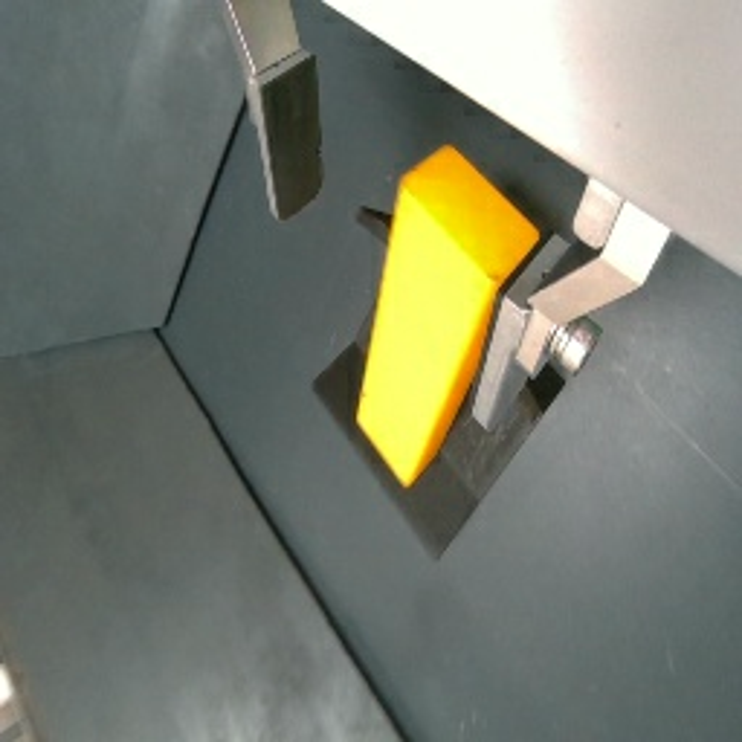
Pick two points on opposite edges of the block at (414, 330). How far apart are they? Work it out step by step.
Actual span ≈ 14.6 cm
Endpoints: (367, 433), (483, 180)
Apparent span = √((483 - 367)² + (433 - 180)²) = 278 px
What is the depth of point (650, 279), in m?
0.238
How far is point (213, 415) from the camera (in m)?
0.424
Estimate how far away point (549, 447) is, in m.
0.272
